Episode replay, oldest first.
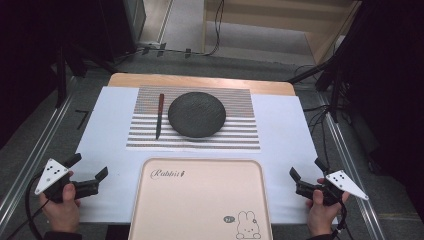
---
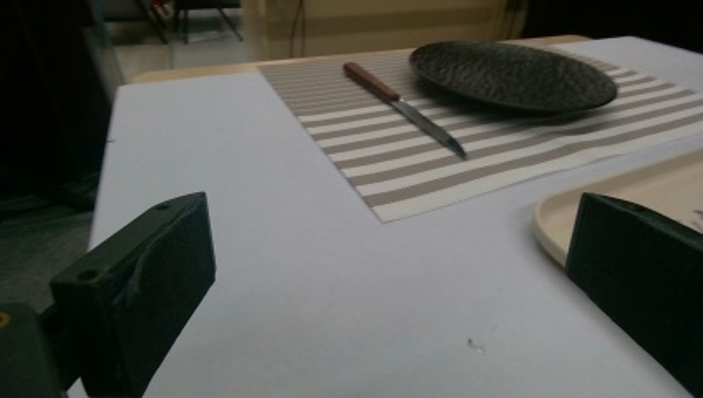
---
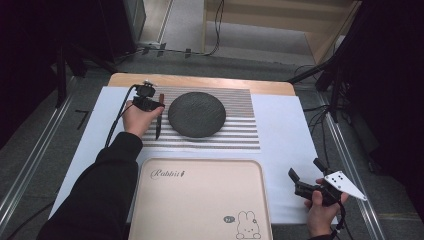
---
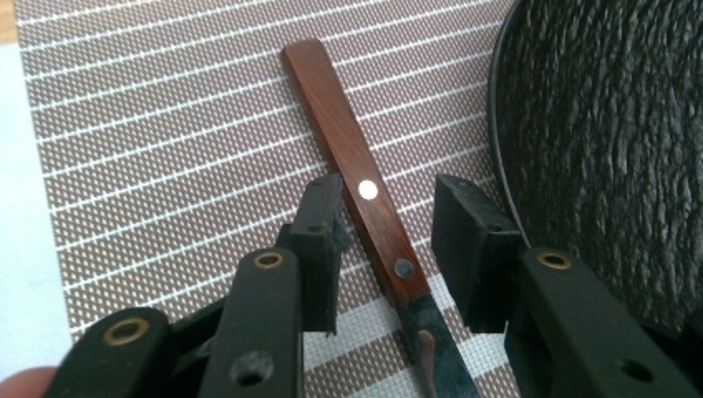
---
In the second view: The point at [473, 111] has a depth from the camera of 343 millimetres.
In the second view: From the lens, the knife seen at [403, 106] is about 334 millimetres away.
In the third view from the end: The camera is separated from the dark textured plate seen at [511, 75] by 407 millimetres.
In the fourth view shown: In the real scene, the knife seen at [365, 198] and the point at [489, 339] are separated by 61 millimetres, point to point.
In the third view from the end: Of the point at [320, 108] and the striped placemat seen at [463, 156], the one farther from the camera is the point at [320, 108].
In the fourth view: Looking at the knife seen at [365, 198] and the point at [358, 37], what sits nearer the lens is the knife seen at [365, 198].
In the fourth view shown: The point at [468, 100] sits 142 millimetres from the camera.
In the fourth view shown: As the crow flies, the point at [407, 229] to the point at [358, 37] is 81 millimetres.
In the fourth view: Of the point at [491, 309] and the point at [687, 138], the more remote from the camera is the point at [687, 138].
